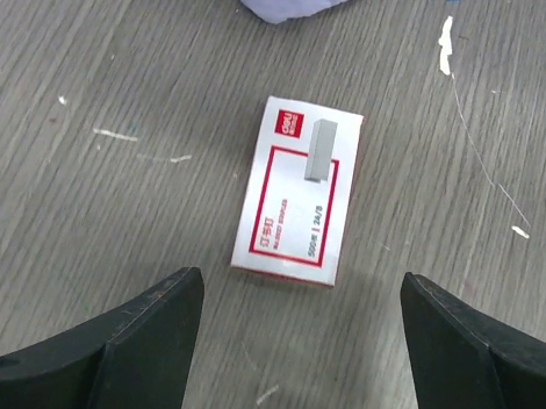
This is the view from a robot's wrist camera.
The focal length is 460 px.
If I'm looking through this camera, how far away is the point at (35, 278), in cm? 16.6 cm
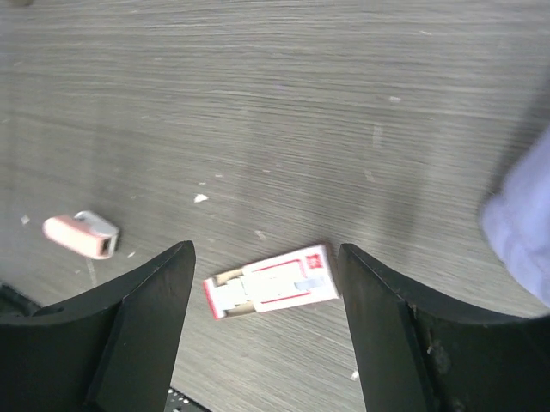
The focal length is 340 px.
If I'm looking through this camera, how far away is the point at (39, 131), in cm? 38.9 cm
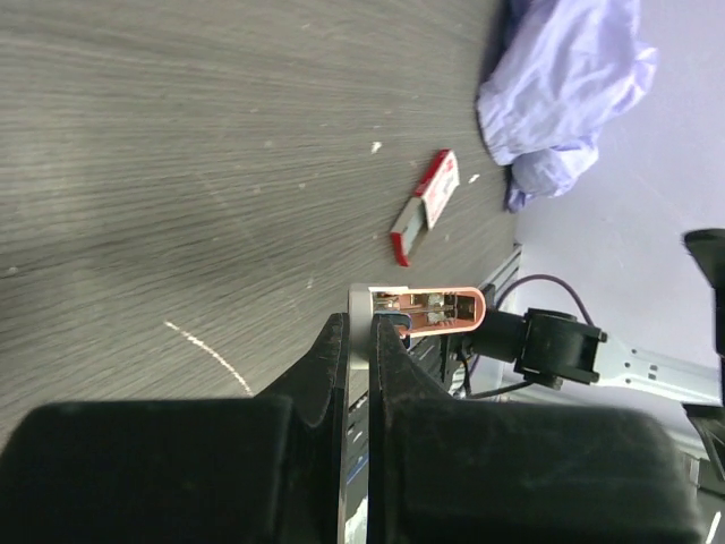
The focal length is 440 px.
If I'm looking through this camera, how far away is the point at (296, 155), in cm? 23.1 cm
